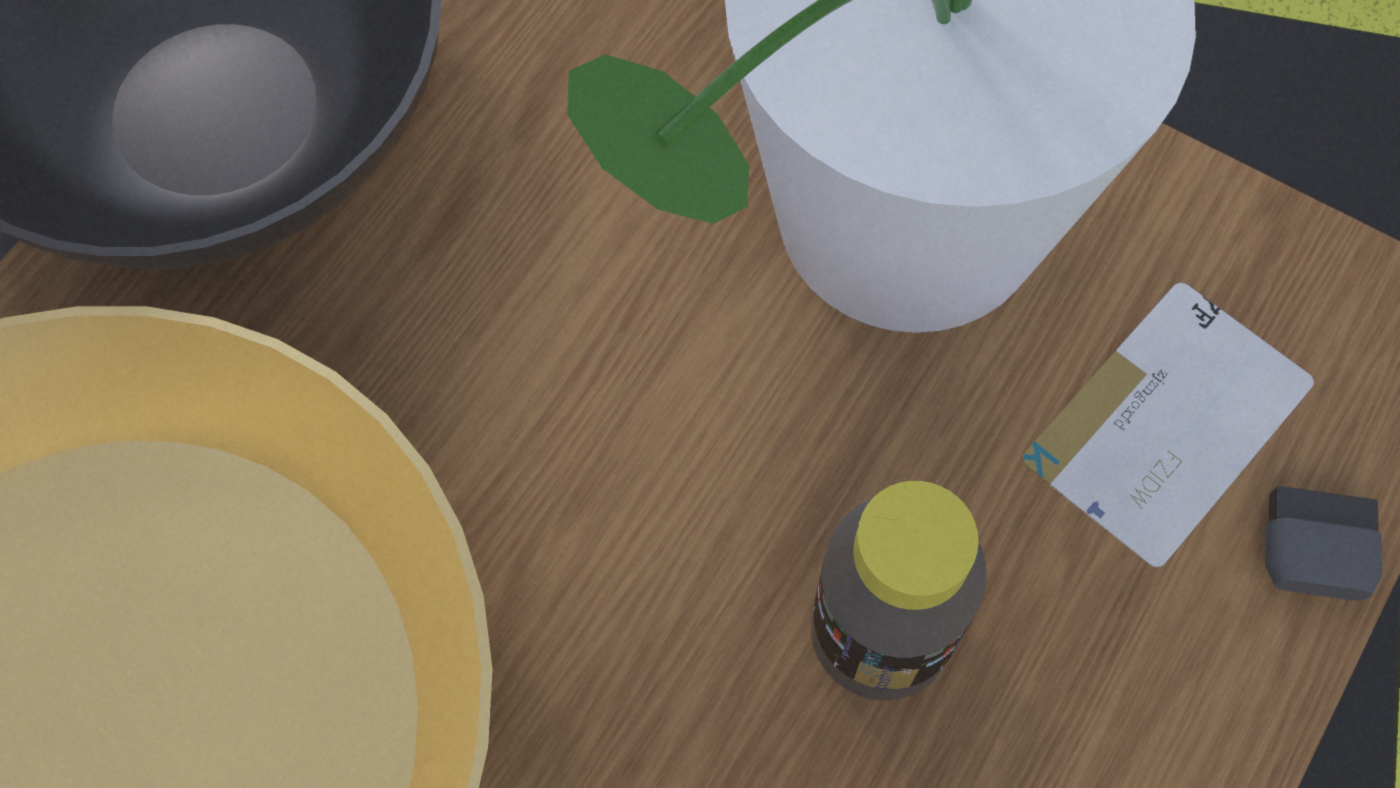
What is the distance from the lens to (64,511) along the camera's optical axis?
48.5 cm

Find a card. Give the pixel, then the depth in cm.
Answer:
[1168,423], 49.8 cm

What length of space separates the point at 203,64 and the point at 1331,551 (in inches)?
15.98

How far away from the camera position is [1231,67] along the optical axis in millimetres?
555

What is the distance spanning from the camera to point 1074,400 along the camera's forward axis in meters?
0.501

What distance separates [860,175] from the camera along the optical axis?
0.403 meters

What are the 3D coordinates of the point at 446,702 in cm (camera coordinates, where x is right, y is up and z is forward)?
(-7.1, -8.7, 44.1)

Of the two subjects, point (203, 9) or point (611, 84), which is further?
point (203, 9)

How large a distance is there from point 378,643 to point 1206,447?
0.263 metres

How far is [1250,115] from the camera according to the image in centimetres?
54.7

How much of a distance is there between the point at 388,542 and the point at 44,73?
0.215m

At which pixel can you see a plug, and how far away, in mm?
(1323,543), 469 mm

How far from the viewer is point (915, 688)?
0.457 metres

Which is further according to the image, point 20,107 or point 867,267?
point 20,107

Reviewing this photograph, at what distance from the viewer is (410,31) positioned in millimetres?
524

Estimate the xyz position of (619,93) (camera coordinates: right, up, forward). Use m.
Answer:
(-0.017, 0.062, 0.323)

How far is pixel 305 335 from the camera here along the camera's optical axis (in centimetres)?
51.3

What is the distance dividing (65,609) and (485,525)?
0.128 metres

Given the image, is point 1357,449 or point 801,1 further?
point 1357,449
